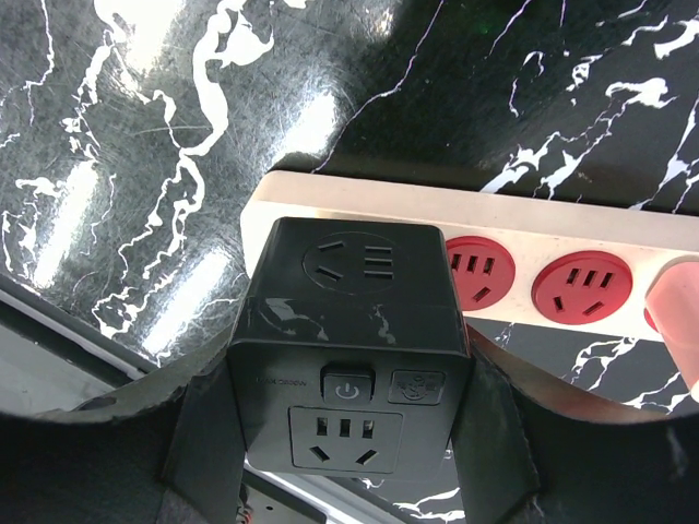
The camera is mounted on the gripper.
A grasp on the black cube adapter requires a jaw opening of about 54 mm.
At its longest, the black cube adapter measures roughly 76 mm.
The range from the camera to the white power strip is 158 mm.
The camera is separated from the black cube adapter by 101 mm.
